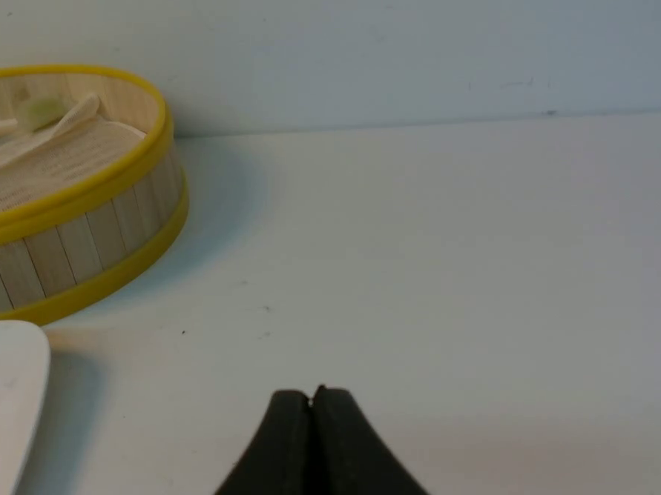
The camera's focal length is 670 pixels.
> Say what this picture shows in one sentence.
A mostly empty pale surface with a round, yellow-rimmed container at the left, part of a white object below it, and dark gripper tips at the bottom edge.
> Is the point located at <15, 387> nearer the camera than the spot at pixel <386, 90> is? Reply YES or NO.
YES.
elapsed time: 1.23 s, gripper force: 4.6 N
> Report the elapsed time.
1.23 s
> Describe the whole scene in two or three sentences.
A plain, pale surface fills most of the view, with a light bluish wall behind it. On the left is a round, slatted container with yellow rims and a pale green item on top, and part of a smooth white object sits below it. Two dark gripper tips point up from the bottom edge.
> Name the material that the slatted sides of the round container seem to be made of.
Wood or bamboo
